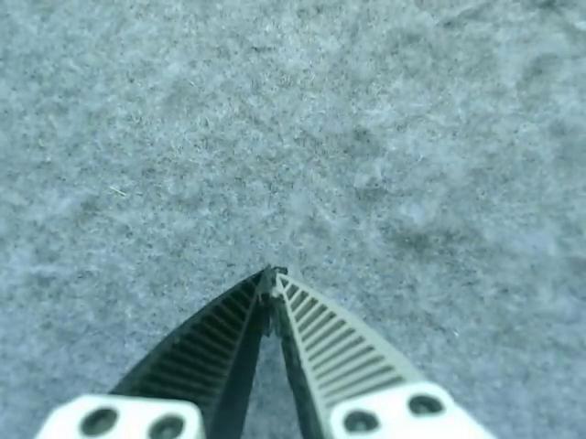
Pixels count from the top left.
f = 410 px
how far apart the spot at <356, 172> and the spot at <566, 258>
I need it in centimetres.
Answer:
7.4 centimetres
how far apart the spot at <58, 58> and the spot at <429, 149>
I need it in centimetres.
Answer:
13.8 centimetres
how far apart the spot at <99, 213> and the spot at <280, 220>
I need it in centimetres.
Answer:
6.3 centimetres
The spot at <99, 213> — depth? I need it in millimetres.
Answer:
144 millimetres
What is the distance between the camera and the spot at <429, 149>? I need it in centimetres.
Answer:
14.2 centimetres
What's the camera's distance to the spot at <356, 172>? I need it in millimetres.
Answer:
142 millimetres
